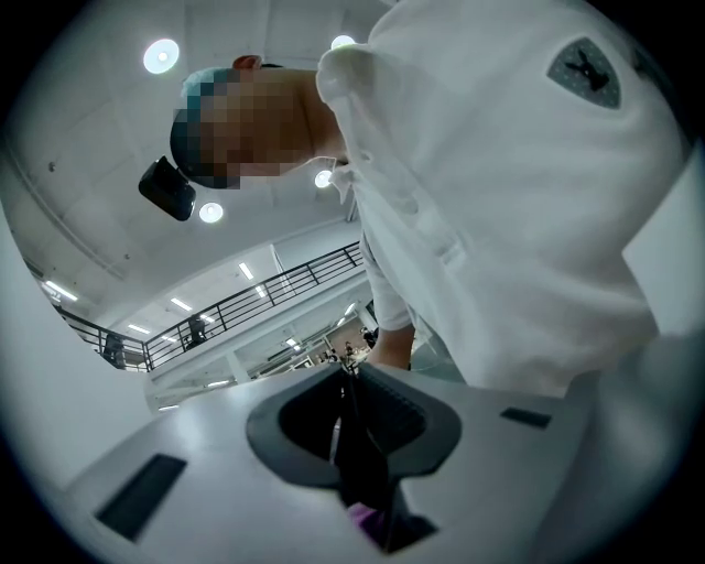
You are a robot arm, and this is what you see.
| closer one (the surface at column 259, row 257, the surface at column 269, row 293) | surface at column 269, row 293 |
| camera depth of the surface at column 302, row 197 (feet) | 16.7 |
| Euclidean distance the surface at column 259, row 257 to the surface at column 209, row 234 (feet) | 6.5 |
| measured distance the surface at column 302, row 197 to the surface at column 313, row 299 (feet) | 11.3 |
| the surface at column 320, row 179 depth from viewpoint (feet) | 14.0 |
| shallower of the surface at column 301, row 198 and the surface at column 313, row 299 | surface at column 313, row 299 |
